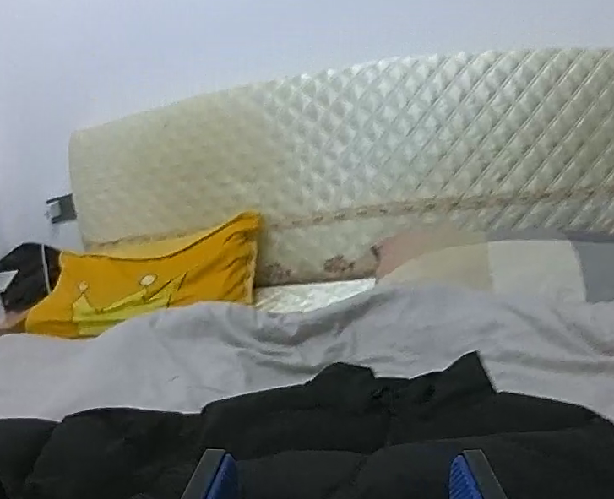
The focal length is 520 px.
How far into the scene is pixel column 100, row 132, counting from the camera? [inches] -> 54.2 in, roughly.
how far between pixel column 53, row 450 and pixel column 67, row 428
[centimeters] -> Around 4.4 cm, point to point.
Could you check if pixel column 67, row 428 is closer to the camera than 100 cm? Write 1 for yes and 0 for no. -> 1
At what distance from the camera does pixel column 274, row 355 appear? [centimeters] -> 75.7 cm from the camera.
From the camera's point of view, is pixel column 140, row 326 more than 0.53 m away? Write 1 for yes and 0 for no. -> 1
